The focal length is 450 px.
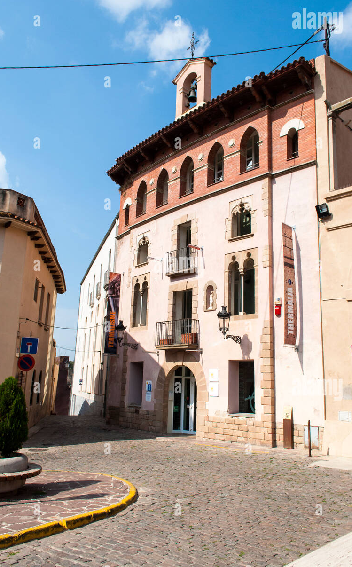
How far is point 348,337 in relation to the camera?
493 inches

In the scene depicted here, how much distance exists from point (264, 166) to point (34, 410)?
14.6 metres

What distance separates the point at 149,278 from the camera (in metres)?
20.7

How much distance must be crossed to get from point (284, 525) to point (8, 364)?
441 inches

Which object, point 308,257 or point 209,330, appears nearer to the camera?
point 308,257

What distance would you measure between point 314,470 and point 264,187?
951 cm

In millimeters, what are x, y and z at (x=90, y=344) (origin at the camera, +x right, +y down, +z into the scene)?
(-6886, 4904, 36124)

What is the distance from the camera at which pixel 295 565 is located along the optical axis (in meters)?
4.49

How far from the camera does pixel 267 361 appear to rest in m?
14.5

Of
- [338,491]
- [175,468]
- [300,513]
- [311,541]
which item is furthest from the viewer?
[175,468]

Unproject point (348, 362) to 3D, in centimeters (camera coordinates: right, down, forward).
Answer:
(478, 220, 1243)

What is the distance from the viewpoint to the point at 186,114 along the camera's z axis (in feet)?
64.3

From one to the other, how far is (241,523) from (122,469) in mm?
4718

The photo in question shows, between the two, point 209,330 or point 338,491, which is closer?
point 338,491

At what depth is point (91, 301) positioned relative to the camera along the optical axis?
37.7 metres

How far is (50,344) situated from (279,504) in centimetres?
2395

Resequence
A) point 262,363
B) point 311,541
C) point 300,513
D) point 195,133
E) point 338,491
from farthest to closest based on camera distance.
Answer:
point 195,133, point 262,363, point 338,491, point 300,513, point 311,541

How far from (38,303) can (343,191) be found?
13277mm

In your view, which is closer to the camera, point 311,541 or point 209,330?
point 311,541

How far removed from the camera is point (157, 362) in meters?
19.1

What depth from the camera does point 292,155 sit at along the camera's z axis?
15784 millimetres

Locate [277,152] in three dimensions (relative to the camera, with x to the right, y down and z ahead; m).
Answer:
(3.61, -4.66, 15.95)

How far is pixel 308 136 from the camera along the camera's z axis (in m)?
15.0
